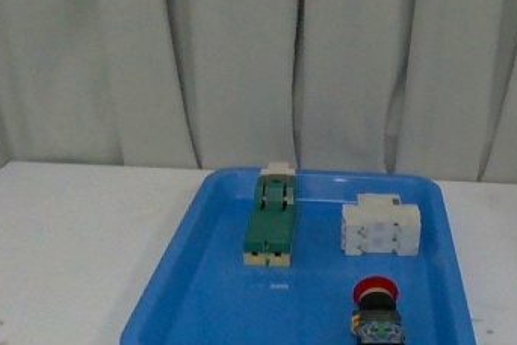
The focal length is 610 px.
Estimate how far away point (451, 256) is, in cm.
55.6
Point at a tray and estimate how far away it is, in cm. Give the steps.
Location: (215, 317)
Edges: (156, 268), (462, 286)
Apparent size = sqrt((462 - 156)**2 + (286 - 268)**2) = 307 px
Physical size ~ 26.2 cm
Depth = focal length * physical size / apparent size = 610 * 26.2 / 307 = 52.1 cm
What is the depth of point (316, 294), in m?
0.542
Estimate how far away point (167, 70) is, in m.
0.665
